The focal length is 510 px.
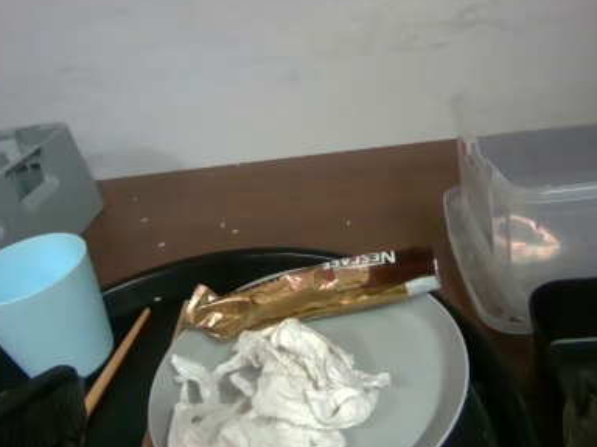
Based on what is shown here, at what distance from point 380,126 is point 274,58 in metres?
0.151

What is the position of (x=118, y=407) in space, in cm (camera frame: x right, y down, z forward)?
(-11.4, 11.7, 32.9)

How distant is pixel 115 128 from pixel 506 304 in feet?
1.694

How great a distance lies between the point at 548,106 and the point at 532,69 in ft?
0.169

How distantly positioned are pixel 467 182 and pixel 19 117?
0.566 meters

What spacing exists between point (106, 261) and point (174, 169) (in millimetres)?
203

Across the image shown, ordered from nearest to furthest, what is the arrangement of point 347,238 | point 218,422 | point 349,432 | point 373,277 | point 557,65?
1. point 349,432
2. point 218,422
3. point 373,277
4. point 347,238
5. point 557,65

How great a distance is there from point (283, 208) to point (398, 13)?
0.250m

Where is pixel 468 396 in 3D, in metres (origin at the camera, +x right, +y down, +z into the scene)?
(0.096, 0.098, 0.283)

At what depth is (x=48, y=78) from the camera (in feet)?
2.025

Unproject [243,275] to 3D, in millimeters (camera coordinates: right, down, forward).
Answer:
(-45, 43, 422)

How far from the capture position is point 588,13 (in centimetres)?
52.2

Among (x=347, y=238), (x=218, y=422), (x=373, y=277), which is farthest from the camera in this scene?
(x=347, y=238)

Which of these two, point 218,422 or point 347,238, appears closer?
point 218,422

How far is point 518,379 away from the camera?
0.292 metres

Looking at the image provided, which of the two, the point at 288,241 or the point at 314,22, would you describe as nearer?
the point at 288,241

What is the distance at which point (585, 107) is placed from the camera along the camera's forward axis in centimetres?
57.5

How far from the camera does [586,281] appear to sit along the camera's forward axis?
0.289 meters

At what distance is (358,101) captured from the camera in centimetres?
59.9

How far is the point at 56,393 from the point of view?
0.088m

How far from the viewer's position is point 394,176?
54.6 cm

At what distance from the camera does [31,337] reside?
1.039 ft

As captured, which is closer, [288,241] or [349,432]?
[349,432]
